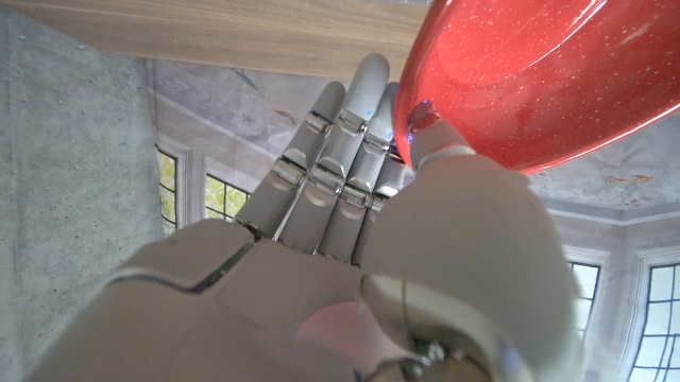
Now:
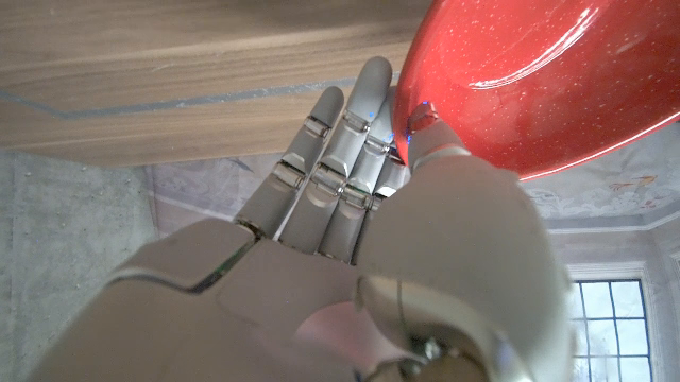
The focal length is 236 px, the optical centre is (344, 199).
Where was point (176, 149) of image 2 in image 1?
[179, 44]
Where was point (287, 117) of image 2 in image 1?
[298, 28]
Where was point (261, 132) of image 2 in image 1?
[270, 42]
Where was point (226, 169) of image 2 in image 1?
[230, 80]
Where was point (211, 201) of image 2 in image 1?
[212, 111]
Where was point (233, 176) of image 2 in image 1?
[236, 90]
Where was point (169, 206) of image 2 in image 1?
[168, 107]
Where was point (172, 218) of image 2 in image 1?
[171, 120]
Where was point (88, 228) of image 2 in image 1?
[86, 112]
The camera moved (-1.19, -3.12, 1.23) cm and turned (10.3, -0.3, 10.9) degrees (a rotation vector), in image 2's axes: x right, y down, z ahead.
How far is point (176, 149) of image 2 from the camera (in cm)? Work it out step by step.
Same point in image 1: (179, 44)
Lens distortion: small, but non-square pixels can throw off triangulation
Depth ≈ 46.2 cm
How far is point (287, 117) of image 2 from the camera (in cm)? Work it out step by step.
Same point in image 1: (298, 28)
Lens distortion: small, but non-square pixels can throw off triangulation
Depth ≈ 36.4 cm
